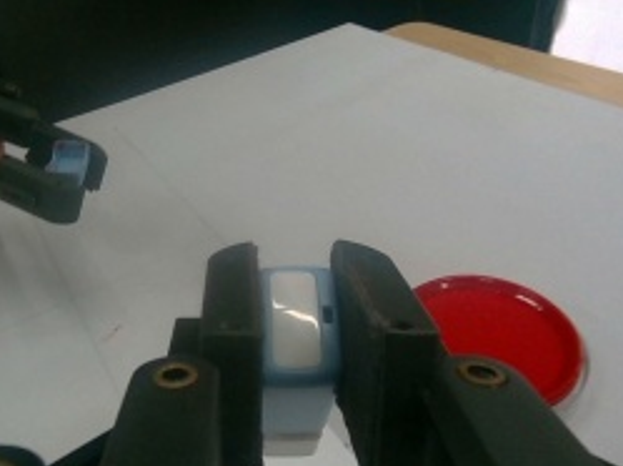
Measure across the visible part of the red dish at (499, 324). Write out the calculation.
Actual size ≈ 7.2 cm
Edges: (424, 285), (583, 369)
Size in pixels = √((583 - 424)² + (369 - 285)²) = 180 px
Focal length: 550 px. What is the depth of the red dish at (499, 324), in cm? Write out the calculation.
Distance from the camera = focal length × actual size / size in pixels = 550 × 7.2 / 180 = 22.0 cm
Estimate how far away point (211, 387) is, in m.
0.063
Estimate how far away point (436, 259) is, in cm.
29.0
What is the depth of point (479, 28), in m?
1.336
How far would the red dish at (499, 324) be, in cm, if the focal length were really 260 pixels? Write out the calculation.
Distance from the camera = focal length × actual size / size in pixels = 260 × 7.2 / 180 = 10.4 cm
